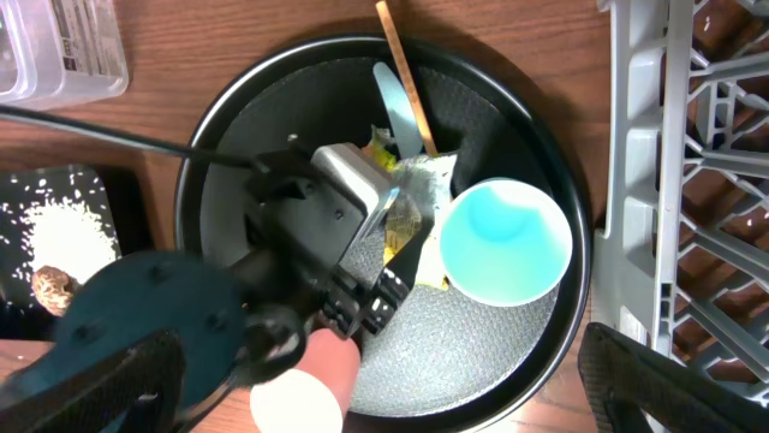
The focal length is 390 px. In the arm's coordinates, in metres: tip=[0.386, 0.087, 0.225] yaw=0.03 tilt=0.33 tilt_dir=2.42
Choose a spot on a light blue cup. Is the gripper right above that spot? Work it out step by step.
Light blue cup: at (506, 232)
Going straight down, the gripper lands at: (453, 202)
Offset right in the picture ~ 0.042 m
Offset up in the picture ~ -0.020 m
Picture right, in the arm's axes = (cos(yaw), sin(yaw)) = (cos(0.03), sin(0.03)) = (1.000, 0.030)
Picture up, in the arm's axes = (-sin(yaw), cos(yaw)) = (-0.030, 1.000)
Move = offset right * picture right + offset up * picture up = 0.042 * (1.000, 0.030) + (-0.020) * (-0.030, 1.000) = (0.043, -0.019) m
New position = tip + move = (0.386, 0.087) + (0.043, -0.019) = (0.429, 0.068) m
Length of the move = sqrt(0.043**2 + (-0.019)**2) = 0.047 m
Lined up (within 0.02 m)? 0.047 >= 0.02, so no
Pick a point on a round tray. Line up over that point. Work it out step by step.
Round tray: at (463, 356)
Going straight down, the gripper lands at: (453, 202)
Offset right in the picture ~ 0.016 m
Offset up in the picture ~ -0.138 m
Picture right, in the arm's axes = (cos(yaw), sin(yaw)) = (cos(0.03), sin(0.03)) = (1.000, 0.030)
Picture up, in the arm's axes = (-sin(yaw), cos(yaw)) = (-0.030, 1.000)
Move = offset right * picture right + offset up * picture up = 0.016 * (1.000, 0.030) + (-0.138) * (-0.030, 1.000) = (0.020, -0.138) m
New position = tip + move = (0.386, 0.087) + (0.020, -0.138) = (0.406, -0.051) m
Length of the move = sqrt(0.020**2 + (-0.138)**2) = 0.139 m
Lined up already (within 0.02 m)? 0.139 >= 0.02, so no
